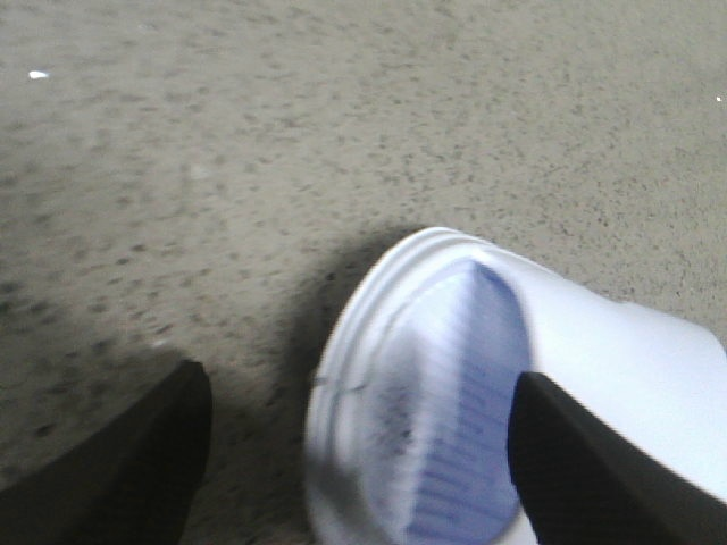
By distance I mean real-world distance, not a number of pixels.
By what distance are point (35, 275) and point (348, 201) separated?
0.270ft

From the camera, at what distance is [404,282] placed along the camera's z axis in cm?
13.8

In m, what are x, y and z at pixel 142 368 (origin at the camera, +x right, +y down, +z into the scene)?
(-0.048, 0.026, 0.122)

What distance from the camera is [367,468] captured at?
12.5cm

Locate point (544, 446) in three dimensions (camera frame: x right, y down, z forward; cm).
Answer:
(3.1, 3.4, 9.8)

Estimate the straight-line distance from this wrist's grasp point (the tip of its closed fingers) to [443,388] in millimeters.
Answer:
34

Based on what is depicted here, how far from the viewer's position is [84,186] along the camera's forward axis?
120mm

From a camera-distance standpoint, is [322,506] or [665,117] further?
[665,117]

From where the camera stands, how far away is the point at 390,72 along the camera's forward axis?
0.18 meters

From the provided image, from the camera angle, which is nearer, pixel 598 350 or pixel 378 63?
pixel 598 350

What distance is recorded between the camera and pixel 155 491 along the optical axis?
0.283ft

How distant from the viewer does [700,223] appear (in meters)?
0.32

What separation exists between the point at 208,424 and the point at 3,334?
42 millimetres

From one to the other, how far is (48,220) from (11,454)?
0.04 m

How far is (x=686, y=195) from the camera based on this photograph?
31.5 cm

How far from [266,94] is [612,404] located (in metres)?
0.12

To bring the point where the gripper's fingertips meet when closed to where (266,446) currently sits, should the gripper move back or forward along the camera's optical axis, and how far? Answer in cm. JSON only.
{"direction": "forward", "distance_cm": 2.0}

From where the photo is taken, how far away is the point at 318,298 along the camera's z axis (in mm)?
153

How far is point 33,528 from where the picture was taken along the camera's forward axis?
6.1 cm

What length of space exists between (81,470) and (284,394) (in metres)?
0.07

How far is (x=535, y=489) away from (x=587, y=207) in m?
0.17

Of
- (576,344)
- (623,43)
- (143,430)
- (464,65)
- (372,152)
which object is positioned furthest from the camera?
(623,43)

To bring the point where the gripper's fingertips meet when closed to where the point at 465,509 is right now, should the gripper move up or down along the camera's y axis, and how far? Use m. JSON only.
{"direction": "down", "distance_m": 0.026}

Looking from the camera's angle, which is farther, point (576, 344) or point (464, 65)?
point (464, 65)

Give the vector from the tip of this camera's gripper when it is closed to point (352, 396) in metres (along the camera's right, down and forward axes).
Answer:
(-0.002, -0.002, 0.003)

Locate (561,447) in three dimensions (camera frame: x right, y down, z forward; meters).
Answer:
(0.032, 0.032, 0.092)

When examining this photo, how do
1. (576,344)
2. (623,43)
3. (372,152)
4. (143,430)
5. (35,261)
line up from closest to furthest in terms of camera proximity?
(143,430) → (35,261) → (576,344) → (372,152) → (623,43)
